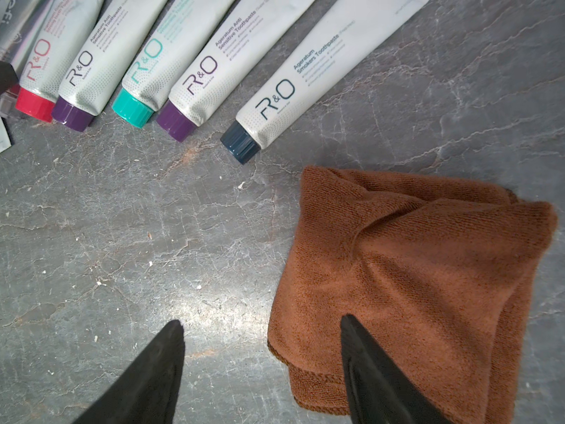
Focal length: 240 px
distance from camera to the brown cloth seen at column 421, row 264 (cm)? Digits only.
16.6

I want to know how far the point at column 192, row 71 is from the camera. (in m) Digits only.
0.173

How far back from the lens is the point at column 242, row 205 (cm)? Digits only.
20.2

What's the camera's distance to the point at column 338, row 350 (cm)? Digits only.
17.6

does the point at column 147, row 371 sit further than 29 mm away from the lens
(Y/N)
Y

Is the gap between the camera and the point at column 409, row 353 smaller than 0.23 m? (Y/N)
Y

